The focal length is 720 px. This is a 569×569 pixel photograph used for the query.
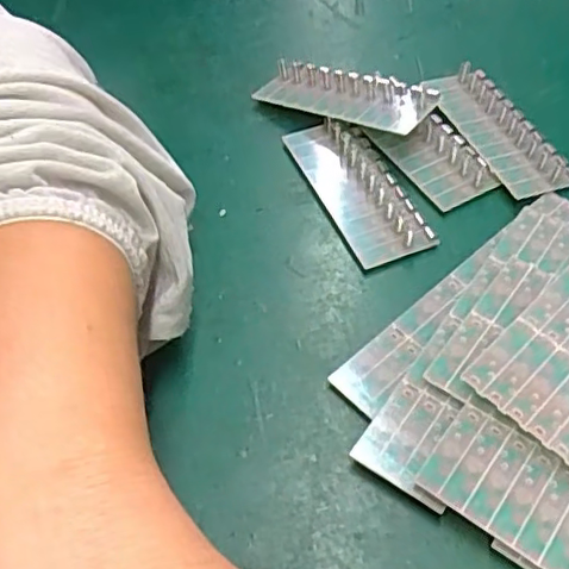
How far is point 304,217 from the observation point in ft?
0.95

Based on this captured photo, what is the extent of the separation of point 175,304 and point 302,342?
0.05m

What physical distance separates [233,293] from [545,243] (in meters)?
0.12

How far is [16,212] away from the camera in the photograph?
0.608 feet

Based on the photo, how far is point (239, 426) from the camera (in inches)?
9.21

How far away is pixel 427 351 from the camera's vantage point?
0.791ft

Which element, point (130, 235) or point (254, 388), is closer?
point (130, 235)

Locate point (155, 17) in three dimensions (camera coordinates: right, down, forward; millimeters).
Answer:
(-67, -140, 381)

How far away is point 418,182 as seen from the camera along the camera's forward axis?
29.4cm

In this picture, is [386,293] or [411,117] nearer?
[386,293]

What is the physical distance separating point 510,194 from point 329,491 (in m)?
0.14

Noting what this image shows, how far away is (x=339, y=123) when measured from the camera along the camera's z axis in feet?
1.00

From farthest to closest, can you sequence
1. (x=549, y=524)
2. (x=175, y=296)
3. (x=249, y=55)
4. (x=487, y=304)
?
1. (x=249, y=55)
2. (x=487, y=304)
3. (x=175, y=296)
4. (x=549, y=524)

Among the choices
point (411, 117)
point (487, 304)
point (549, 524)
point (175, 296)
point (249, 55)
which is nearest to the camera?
point (549, 524)

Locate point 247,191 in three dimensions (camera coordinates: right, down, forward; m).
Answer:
(-0.015, -0.039, 0.299)

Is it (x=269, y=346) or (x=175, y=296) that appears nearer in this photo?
(x=175, y=296)

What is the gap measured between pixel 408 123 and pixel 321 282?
87 mm

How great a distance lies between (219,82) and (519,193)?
14.9 cm

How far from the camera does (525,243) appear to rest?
0.877 ft

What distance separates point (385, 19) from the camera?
37.7 cm

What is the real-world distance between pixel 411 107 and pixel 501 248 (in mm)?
77

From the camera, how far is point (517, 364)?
22.4 centimetres

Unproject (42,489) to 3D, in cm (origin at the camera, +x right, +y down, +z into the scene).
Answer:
(-4.2, 3.6, 12.7)
